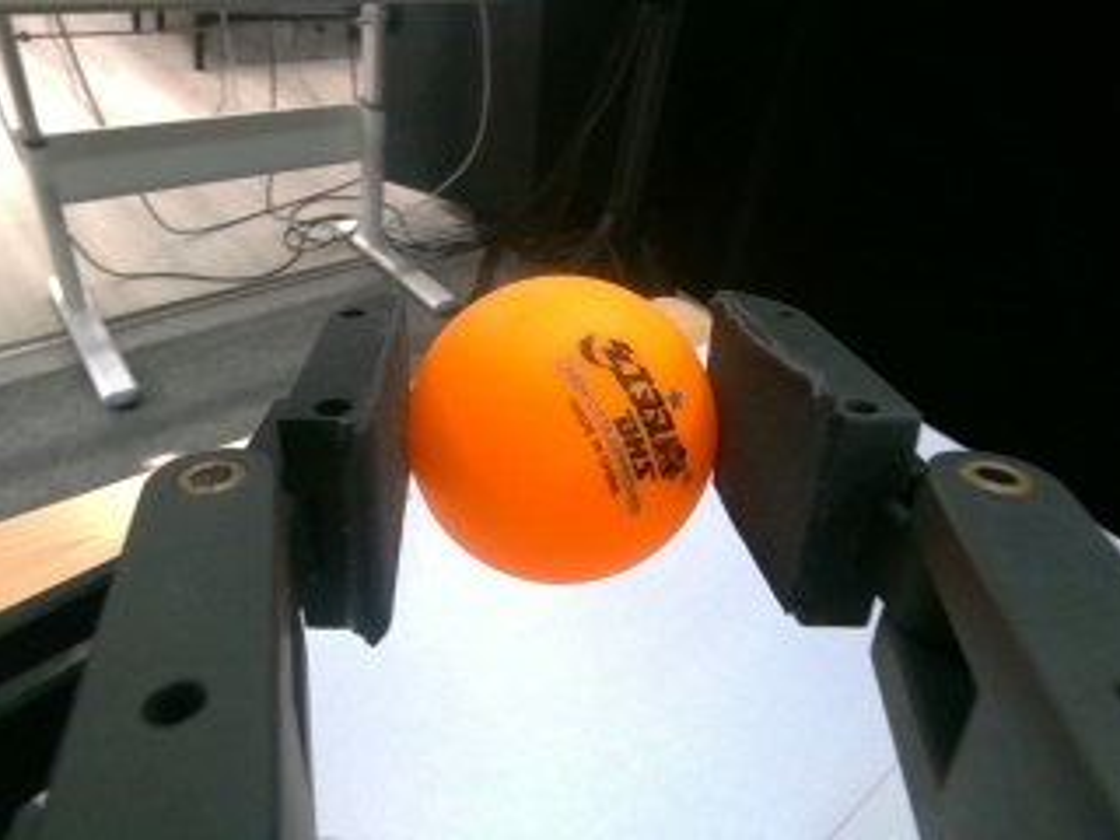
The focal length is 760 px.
The estimated width of the orange ball is 1.7 inches.
